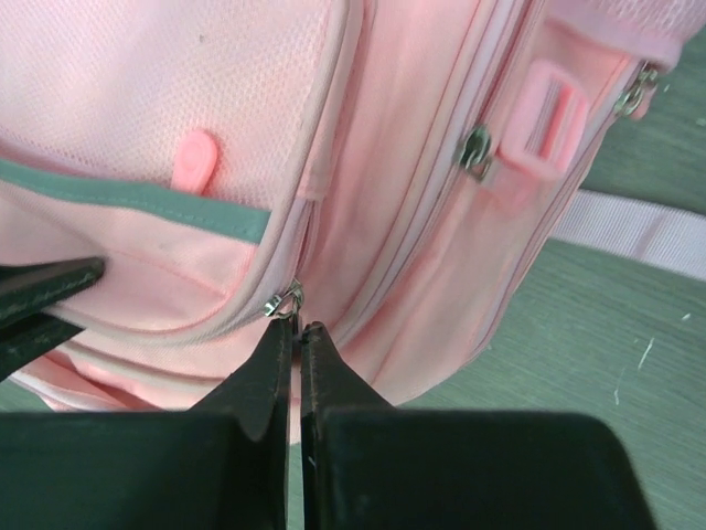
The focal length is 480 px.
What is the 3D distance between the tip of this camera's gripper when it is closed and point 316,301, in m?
0.015

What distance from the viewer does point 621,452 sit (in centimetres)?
3.4

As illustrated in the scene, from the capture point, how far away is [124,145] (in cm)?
14.4

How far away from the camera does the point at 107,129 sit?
14.4 centimetres

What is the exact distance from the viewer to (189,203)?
139mm

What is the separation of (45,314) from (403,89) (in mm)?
130

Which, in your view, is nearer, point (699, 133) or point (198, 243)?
point (198, 243)

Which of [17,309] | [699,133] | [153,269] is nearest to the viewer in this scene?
[17,309]

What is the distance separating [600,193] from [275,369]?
0.671 ft

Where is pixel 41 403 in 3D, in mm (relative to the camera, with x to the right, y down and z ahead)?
(-222, 99, 316)

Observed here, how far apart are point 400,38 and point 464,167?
42 mm

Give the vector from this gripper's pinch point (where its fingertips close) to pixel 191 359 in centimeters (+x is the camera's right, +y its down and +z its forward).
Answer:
(-4.2, 1.5, 2.4)

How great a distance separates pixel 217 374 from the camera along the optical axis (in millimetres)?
174

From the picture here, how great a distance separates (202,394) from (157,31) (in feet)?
0.414

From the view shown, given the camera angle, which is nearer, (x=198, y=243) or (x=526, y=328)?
(x=198, y=243)

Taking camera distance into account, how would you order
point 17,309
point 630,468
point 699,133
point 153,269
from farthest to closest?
point 699,133 → point 153,269 → point 17,309 → point 630,468

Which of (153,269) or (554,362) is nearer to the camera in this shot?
(153,269)

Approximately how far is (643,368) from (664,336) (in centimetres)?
1.9

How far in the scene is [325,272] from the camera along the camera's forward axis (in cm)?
15.5

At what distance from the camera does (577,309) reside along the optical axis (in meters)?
0.252

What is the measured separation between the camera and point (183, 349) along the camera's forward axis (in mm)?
171

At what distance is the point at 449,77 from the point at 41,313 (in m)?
0.142

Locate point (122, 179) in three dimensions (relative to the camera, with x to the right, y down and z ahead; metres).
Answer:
(-0.073, -0.027, 0.146)

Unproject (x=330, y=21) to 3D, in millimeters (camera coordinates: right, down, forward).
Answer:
(-6, -62, 122)

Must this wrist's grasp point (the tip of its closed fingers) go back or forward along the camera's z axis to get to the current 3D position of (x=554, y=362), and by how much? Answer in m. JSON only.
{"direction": "forward", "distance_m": 0.111}

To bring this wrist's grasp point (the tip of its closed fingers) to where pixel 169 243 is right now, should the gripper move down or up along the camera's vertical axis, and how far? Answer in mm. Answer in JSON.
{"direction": "up", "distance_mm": 27}

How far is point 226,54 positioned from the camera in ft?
0.425
